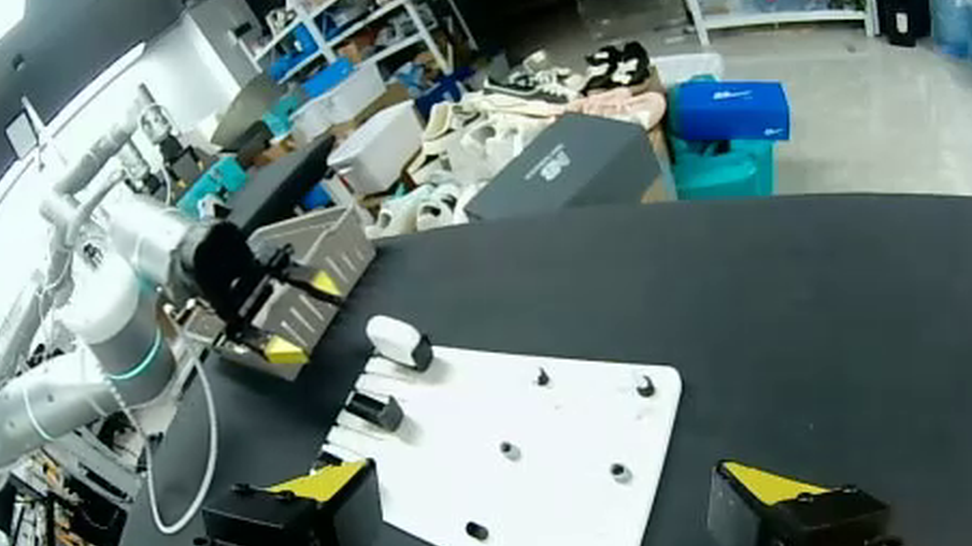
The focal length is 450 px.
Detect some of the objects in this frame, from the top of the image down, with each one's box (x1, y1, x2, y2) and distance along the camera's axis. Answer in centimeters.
- cardboard box: [467, 114, 669, 221]; 78.5 cm
- white shoe: [415, 185, 460, 232]; 98.0 cm
- white plastic part: [366, 316, 424, 370]; 35.9 cm
- black plastic part: [344, 391, 404, 432]; 33.2 cm

